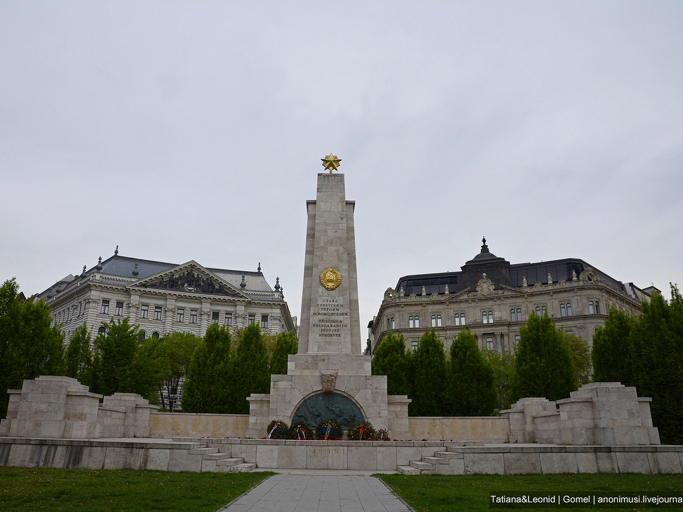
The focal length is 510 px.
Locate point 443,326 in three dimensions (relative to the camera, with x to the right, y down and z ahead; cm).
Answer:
(1592, 1103, 7974)

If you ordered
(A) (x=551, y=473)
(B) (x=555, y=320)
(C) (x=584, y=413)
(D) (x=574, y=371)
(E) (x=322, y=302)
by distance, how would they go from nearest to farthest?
(A) (x=551, y=473)
(C) (x=584, y=413)
(E) (x=322, y=302)
(D) (x=574, y=371)
(B) (x=555, y=320)

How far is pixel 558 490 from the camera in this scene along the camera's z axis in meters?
12.2

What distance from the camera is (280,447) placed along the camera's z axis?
17574 millimetres

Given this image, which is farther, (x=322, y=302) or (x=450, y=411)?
(x=450, y=411)

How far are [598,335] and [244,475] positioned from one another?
24.8 m

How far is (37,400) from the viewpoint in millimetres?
17684

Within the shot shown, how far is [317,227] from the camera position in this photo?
2529 centimetres

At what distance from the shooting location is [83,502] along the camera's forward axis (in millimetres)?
10199

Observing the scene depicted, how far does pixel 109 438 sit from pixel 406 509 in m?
14.4

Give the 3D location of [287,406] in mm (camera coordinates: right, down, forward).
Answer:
(-2295, 6340, 21180)

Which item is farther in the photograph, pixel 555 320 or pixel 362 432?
pixel 555 320

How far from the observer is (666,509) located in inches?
408

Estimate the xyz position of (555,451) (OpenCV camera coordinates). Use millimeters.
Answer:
(6504, 5977, 15647)

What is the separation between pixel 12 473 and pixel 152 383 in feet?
80.9

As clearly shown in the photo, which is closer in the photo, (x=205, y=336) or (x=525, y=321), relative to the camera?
(x=205, y=336)

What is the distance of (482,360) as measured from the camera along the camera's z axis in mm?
35274

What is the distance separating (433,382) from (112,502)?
26423mm

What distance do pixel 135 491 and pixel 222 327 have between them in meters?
25.2

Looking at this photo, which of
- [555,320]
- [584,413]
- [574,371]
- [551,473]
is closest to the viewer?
[551,473]

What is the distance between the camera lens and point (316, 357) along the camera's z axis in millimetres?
22316

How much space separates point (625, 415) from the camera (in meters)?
17.6

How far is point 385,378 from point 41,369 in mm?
17962
